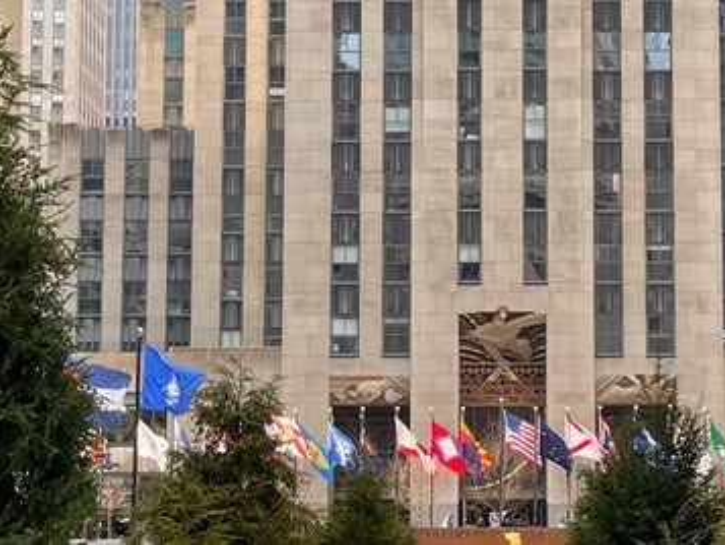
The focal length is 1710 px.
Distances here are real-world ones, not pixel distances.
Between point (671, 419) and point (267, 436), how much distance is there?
30.8 ft

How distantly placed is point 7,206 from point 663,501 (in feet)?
49.3

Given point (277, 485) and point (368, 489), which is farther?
point (368, 489)

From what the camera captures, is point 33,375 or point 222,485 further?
point 222,485

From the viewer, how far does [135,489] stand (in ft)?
115

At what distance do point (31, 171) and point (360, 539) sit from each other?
25741 mm

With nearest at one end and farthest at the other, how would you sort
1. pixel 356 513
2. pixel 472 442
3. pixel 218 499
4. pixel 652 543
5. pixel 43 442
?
pixel 43 442
pixel 652 543
pixel 218 499
pixel 356 513
pixel 472 442

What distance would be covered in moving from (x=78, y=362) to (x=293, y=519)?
18.4 metres

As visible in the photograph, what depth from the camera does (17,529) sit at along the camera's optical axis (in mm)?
12619

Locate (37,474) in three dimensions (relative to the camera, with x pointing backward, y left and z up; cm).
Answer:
(-1289, 240, -150)

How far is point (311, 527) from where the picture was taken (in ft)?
111

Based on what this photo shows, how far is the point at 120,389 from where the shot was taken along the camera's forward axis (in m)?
37.1

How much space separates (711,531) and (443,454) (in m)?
41.8

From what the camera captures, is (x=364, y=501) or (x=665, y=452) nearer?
(x=665, y=452)

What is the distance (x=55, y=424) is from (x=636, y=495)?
14766 mm

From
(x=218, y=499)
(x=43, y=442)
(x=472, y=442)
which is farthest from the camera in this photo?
(x=472, y=442)

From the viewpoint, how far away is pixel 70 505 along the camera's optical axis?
13013mm

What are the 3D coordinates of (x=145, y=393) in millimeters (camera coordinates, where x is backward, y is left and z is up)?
(-40024, 5010, -2794)

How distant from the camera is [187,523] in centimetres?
3002

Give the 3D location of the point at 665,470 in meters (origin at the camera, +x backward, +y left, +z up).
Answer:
(-25.81, -4.60, -3.01)

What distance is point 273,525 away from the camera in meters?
31.6

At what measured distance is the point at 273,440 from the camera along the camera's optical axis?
33.2m

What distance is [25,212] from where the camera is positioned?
44.1ft
